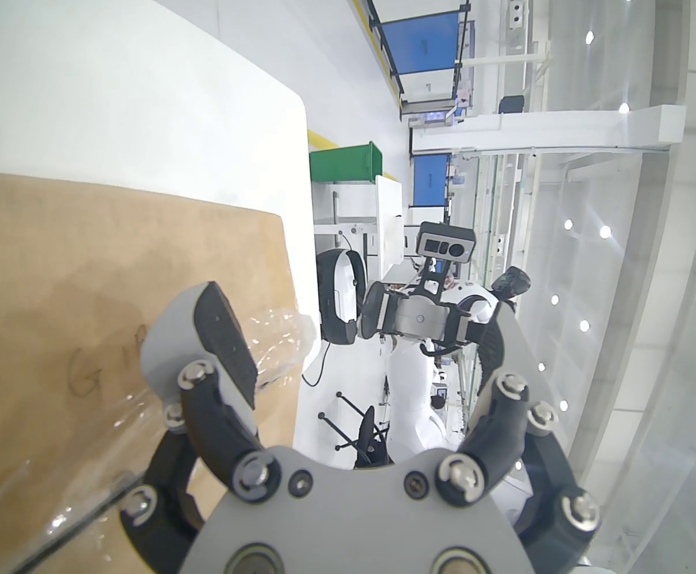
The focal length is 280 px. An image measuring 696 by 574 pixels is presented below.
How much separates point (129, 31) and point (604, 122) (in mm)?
5694

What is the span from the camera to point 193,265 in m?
0.14

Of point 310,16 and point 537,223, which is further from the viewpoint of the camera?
point 537,223

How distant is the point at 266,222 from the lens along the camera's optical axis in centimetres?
20.6

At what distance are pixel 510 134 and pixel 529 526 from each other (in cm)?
584.4

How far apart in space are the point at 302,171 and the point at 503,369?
57.9 cm

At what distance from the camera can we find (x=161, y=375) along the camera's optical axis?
8.0 cm

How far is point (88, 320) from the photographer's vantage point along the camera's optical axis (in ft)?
0.33

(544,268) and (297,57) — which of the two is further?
(544,268)

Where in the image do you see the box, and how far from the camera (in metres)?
(98,275), 0.104 metres

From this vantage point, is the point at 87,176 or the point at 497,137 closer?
the point at 87,176

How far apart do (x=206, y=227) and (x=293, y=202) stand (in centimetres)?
42.4

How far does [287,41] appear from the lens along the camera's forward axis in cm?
163.0

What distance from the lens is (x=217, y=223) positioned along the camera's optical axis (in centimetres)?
16.1

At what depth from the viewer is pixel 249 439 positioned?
0.227 ft

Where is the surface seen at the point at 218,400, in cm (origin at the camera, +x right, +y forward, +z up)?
(-3.6, 7.6, -3.2)

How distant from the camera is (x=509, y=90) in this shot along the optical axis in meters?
4.79

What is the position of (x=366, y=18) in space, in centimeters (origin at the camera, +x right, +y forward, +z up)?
(18.1, 283.9, 290.6)
